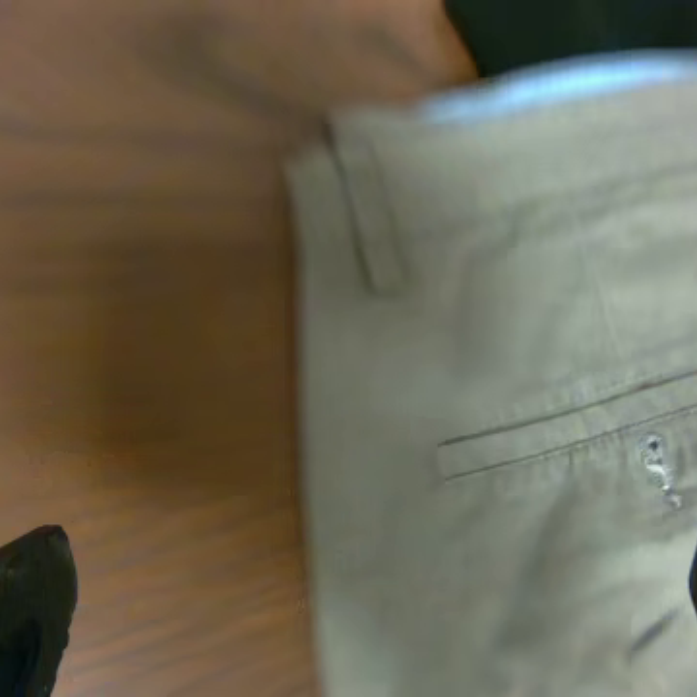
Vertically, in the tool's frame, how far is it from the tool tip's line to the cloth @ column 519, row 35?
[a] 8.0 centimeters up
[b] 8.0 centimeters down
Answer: a
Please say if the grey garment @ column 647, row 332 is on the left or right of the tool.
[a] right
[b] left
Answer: a
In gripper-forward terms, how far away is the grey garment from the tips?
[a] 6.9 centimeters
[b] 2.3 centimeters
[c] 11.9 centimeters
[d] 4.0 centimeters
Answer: c
